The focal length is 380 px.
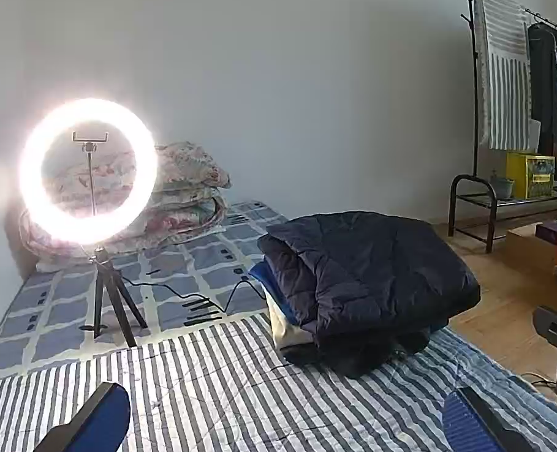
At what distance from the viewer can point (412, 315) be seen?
20.45 inches

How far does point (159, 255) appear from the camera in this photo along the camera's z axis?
4.040ft

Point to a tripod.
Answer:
[89,173]

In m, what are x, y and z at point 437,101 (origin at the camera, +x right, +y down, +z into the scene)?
(0.998, -0.824, 2.163)

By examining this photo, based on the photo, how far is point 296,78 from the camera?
187.0 centimetres

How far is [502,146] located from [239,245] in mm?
1739

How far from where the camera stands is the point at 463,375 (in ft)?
1.81

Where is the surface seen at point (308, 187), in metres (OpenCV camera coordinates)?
(0.163, -0.215, 2.051)

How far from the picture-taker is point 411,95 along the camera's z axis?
6.891 ft

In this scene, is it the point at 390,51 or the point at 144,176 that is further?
the point at 390,51

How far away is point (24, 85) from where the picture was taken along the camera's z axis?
1.40 metres

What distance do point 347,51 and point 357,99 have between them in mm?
285

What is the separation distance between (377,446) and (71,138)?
29.57 inches

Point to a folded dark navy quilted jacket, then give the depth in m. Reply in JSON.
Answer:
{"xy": [373, 277], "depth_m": 0.576}

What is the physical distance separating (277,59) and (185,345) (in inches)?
61.99

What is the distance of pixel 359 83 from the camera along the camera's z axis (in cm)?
198.4

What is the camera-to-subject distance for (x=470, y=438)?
9.0 centimetres

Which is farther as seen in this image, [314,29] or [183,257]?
[314,29]

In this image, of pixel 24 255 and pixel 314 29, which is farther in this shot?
pixel 314 29
